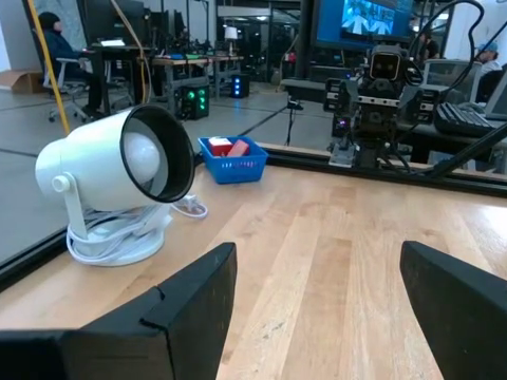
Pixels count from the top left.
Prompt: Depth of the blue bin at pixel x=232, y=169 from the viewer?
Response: approx. 25.8 inches

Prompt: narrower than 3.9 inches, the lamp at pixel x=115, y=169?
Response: no

